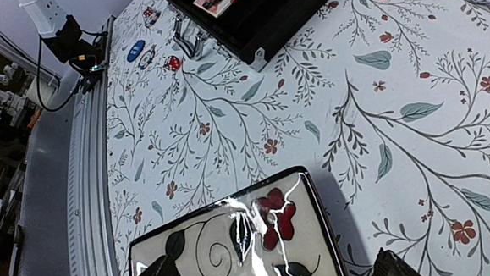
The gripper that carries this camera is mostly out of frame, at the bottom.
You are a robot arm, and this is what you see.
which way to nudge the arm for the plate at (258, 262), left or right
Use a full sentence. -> From the hand's current position, the plate at (258, 262) is to the left.
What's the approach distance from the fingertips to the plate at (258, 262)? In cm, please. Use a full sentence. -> The plate at (258, 262) lies ahead of the gripper tips, along the gripper axis, by 7.0 cm.
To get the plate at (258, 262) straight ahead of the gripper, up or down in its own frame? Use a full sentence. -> In the gripper's own frame, the vertical direction toward the plate at (258, 262) is down.
